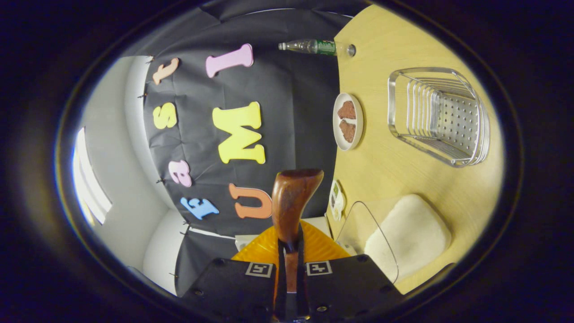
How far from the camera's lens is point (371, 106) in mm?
303

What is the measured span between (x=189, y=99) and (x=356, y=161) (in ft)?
3.014

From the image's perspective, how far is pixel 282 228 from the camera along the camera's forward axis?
3.65 inches

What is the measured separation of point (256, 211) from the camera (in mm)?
891

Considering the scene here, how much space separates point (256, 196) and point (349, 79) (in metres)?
0.828

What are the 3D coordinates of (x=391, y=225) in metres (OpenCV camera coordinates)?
(0.222, 0.147, 0.221)

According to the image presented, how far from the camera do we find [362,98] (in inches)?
13.39

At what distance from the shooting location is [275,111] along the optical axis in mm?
622

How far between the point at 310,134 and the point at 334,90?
0.265 m

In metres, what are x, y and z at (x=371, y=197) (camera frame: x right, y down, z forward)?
(0.229, 0.100, 0.335)

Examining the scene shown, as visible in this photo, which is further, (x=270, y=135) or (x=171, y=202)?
(x=171, y=202)

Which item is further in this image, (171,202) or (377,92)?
(171,202)

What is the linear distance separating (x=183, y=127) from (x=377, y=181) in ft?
3.287

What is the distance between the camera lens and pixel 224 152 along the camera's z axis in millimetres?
748

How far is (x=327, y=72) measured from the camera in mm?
510

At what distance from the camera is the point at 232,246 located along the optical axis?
91.6 cm

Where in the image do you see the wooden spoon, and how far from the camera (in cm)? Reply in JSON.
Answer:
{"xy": [292, 202], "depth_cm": 8.6}

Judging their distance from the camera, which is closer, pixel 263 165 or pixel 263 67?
pixel 263 67
